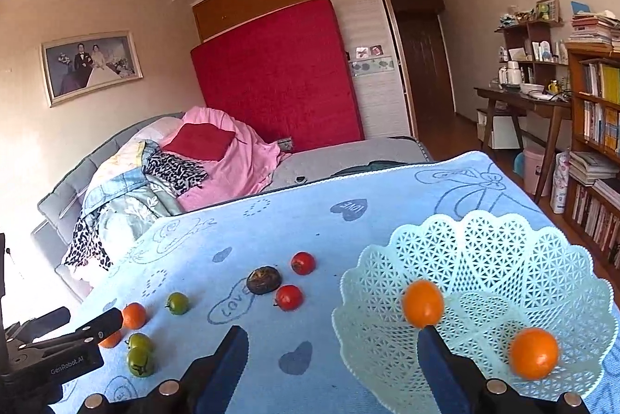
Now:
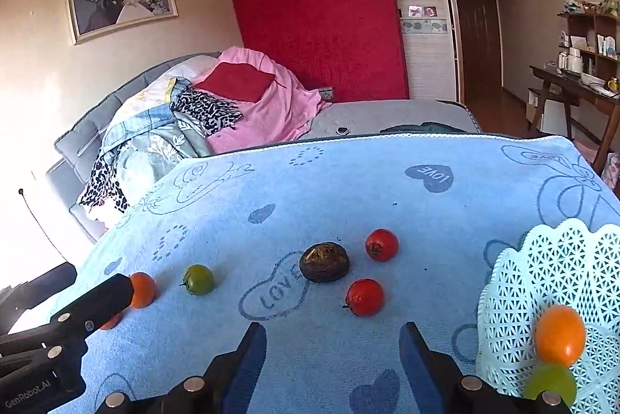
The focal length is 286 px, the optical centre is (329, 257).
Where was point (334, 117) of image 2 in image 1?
[293, 167]
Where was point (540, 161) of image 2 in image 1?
[447, 177]
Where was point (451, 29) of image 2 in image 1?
[398, 65]
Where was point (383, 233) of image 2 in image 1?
[302, 255]
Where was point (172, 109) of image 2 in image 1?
[144, 172]
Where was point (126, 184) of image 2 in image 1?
[108, 243]
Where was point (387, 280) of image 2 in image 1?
[306, 285]
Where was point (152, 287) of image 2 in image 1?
[143, 314]
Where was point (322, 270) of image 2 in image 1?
[260, 285]
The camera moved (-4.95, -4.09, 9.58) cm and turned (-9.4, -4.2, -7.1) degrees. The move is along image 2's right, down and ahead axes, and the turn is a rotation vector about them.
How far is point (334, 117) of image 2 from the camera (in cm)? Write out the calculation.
Same point in image 1: (293, 167)
Lens distortion: too large to triangulate
Depth by eye ≈ 176.4 cm
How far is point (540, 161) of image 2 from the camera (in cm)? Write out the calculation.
Same point in image 1: (447, 177)
Lens distortion: too large to triangulate
Depth by eye ≈ 31.4 cm
